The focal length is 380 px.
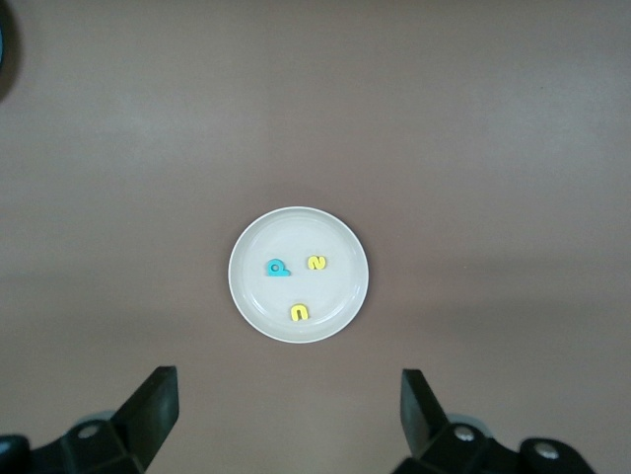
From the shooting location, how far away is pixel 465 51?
511 mm

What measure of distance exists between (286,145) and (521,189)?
0.337 m

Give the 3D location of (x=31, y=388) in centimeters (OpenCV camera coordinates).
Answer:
(-45.9, 24.0, 60.5)

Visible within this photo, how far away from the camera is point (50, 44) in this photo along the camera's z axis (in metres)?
0.526

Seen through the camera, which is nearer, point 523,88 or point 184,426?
point 523,88

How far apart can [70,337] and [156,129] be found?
0.349m

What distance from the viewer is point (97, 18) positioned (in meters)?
0.519

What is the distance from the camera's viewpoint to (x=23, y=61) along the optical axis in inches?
20.88

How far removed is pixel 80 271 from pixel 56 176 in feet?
0.470

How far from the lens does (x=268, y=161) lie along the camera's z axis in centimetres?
54.0

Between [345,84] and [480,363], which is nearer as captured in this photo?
[345,84]

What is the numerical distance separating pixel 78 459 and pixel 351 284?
0.469 m

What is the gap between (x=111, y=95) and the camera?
0.533 meters

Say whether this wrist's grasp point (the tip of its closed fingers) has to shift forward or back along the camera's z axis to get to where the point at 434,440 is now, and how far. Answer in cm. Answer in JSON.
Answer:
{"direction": "back", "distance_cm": 5.9}

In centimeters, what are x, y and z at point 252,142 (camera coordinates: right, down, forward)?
(-9.2, -13.5, 53.7)

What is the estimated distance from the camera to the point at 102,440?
10.3cm

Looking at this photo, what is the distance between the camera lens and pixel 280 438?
605 millimetres

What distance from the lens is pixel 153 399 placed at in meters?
0.128

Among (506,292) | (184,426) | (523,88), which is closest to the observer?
(523,88)

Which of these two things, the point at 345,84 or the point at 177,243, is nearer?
the point at 345,84

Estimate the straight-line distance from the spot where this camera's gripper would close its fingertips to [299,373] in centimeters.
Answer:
45.0

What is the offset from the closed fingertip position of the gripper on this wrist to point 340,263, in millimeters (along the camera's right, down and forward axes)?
(43, -24, 388)

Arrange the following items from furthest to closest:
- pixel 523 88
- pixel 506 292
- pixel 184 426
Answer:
pixel 184 426 > pixel 506 292 > pixel 523 88

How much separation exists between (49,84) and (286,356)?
1.707 ft

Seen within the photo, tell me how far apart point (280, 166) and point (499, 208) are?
317 millimetres

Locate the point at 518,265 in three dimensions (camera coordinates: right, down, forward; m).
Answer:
(0.291, 0.039, 0.552)

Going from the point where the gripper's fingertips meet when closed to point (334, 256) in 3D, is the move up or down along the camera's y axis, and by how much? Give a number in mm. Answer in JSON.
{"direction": "up", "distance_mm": 34}
